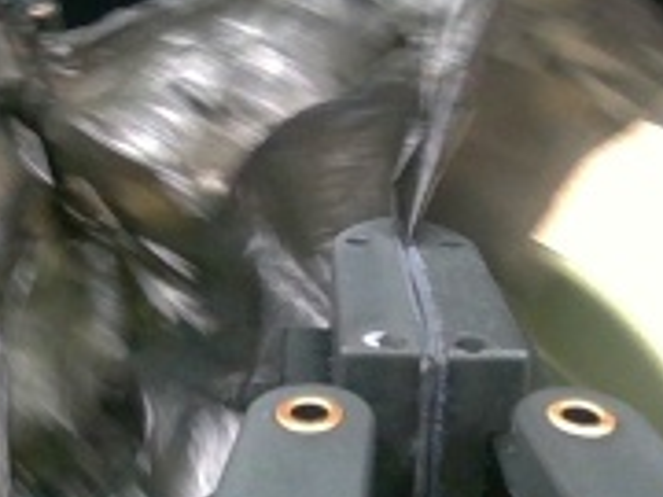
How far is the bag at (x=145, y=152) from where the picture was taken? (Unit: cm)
16.5 cm
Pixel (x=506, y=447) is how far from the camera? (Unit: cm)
7.5 cm
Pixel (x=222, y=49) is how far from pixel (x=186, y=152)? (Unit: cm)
2.8 cm
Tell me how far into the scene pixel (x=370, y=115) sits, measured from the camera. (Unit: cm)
16.4 cm
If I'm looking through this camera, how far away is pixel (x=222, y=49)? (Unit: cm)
17.7 cm
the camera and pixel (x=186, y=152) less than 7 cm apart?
No
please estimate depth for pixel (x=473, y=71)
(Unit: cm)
16.3 cm
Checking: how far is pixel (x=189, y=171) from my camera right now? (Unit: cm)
16.3 cm
